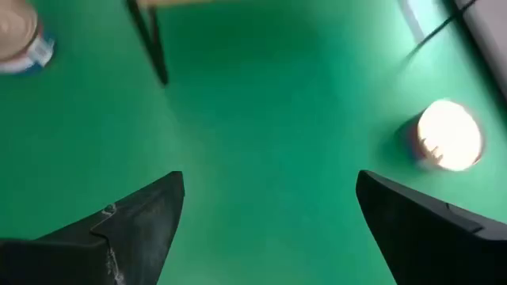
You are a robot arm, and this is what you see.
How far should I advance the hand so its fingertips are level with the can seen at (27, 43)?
Approximately 20.8 centimetres.
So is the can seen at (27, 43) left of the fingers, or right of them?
Left.
